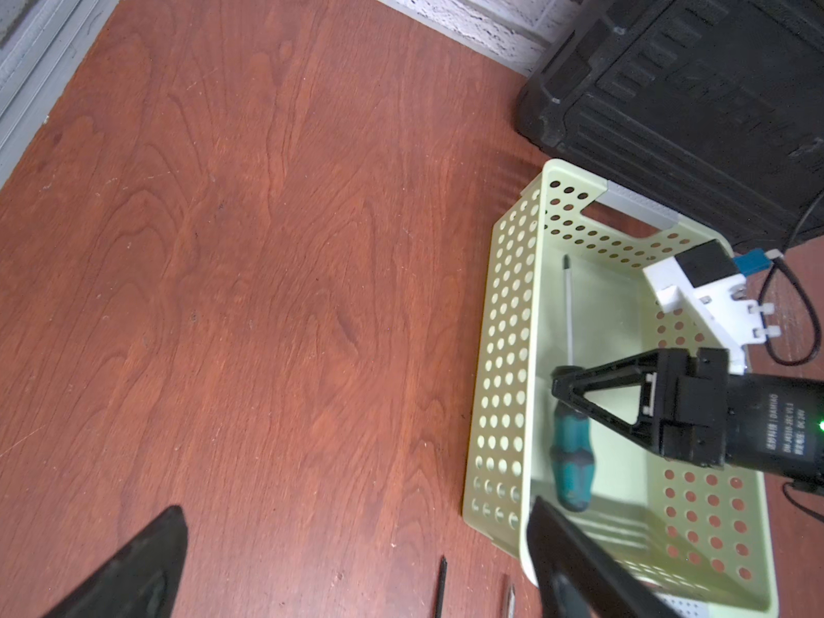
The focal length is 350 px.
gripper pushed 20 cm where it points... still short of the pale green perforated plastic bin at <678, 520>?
Nope.

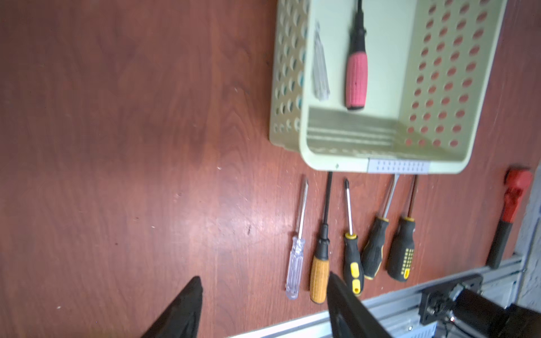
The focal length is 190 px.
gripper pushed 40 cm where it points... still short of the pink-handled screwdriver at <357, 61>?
Nope.

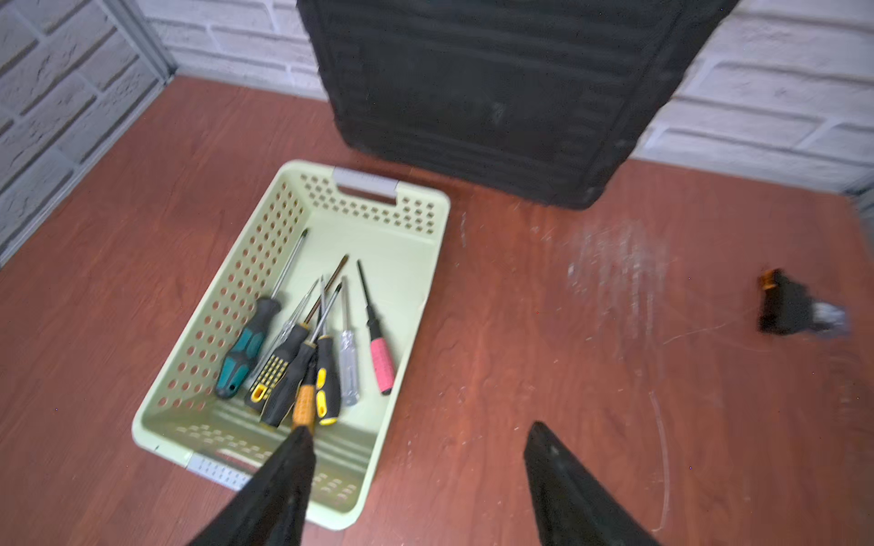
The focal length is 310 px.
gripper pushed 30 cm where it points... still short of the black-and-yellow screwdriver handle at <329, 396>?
Nope.

